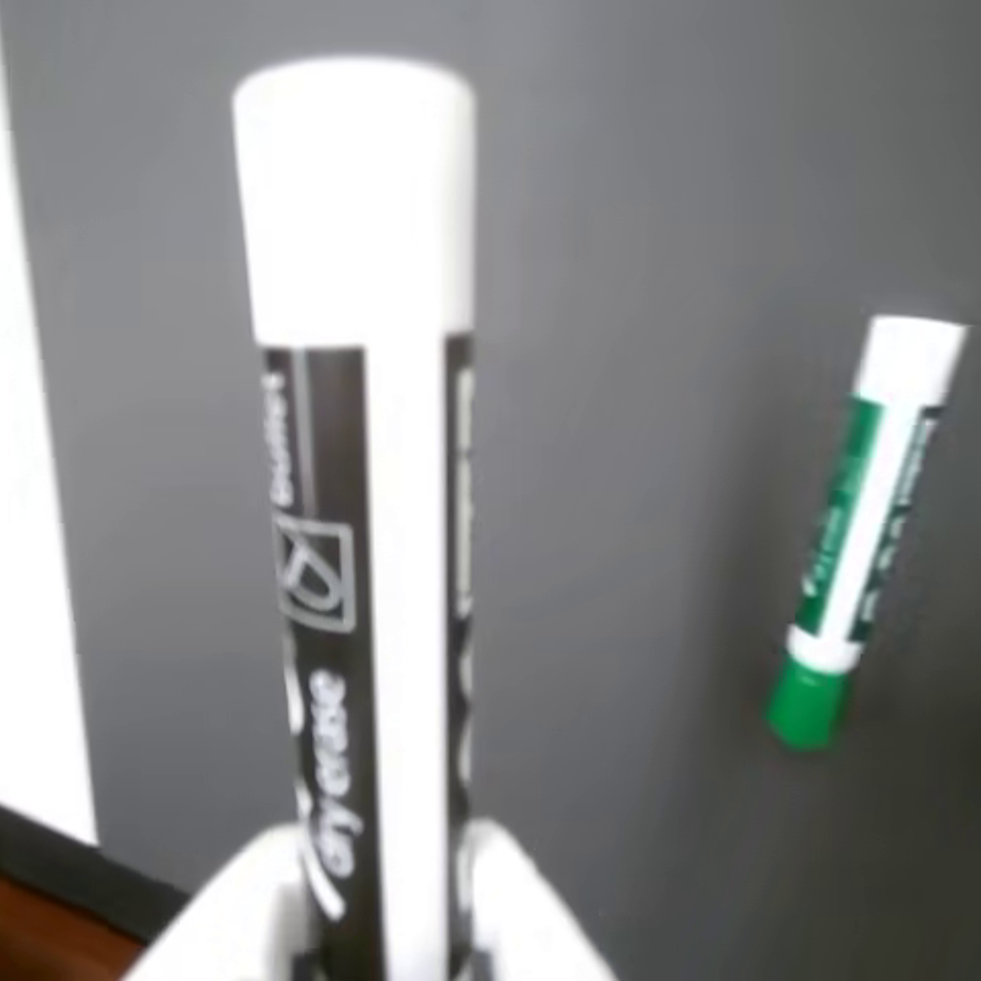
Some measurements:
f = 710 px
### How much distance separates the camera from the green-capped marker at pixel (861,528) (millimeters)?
about 163 mm

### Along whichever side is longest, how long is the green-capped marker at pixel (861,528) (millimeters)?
about 109 mm

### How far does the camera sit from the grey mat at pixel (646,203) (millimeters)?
about 184 mm

